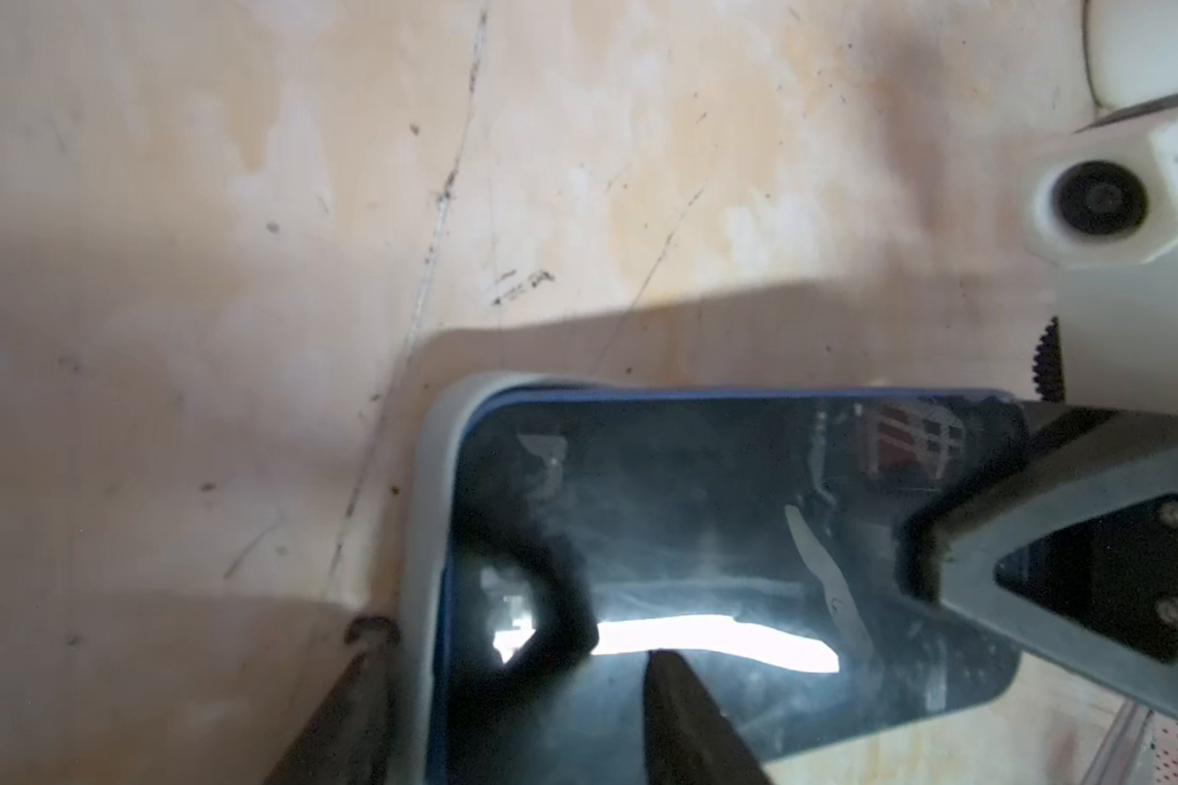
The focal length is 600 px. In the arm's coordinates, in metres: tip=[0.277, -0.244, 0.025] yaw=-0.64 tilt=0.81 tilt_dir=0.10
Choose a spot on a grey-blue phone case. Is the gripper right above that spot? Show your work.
Grey-blue phone case: pixel (425, 522)
Where the gripper would land: (503, 686)
Gap right in the image ≈ -0.011 m
Gap up in the image ≈ 0.024 m
Image right, in the arm's axes = (cos(yaw), sin(yaw)) = (cos(-0.64), sin(-0.64)) = (0.802, -0.597)
Image up, in the arm's axes = (-sin(yaw), cos(yaw)) = (0.597, 0.802)
Move = gap right · image right + gap up · image up = -0.011 · (0.802, -0.597) + 0.024 · (0.597, 0.802) = (0.006, 0.026) m
New position = tip + move = (0.277, -0.244) + (0.006, 0.026) = (0.283, -0.218) m
Distance to move = √(0.006² + 0.026²) = 0.027 m
Lined up (within 0.02 m)? 0.027 ≥ 0.02, so no
